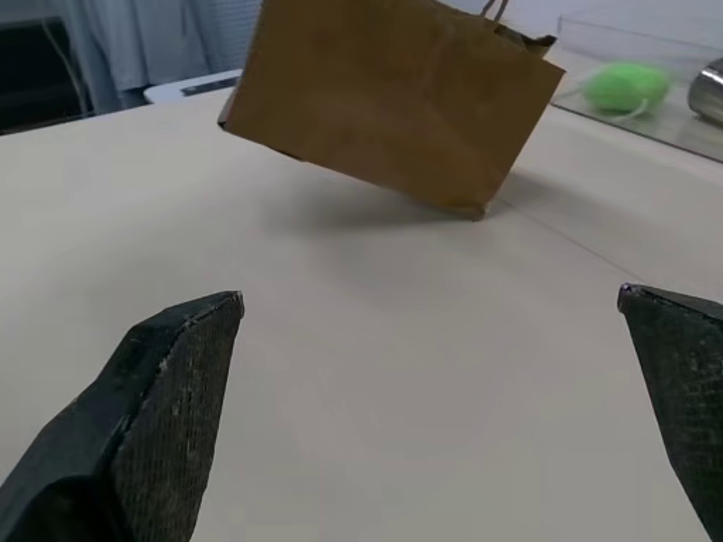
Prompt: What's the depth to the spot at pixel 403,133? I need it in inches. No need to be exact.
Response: The spot at pixel 403,133 sits about 15 inches away.

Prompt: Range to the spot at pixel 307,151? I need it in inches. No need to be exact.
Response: The camera is 15 inches from the spot at pixel 307,151.

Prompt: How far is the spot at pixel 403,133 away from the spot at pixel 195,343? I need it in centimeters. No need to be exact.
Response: approx 33 centimeters

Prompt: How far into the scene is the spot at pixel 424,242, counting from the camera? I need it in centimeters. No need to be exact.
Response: Estimated at 40 centimeters.

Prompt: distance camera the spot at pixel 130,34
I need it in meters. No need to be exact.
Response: Estimated at 1.26 meters.

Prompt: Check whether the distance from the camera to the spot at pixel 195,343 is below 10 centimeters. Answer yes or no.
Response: yes

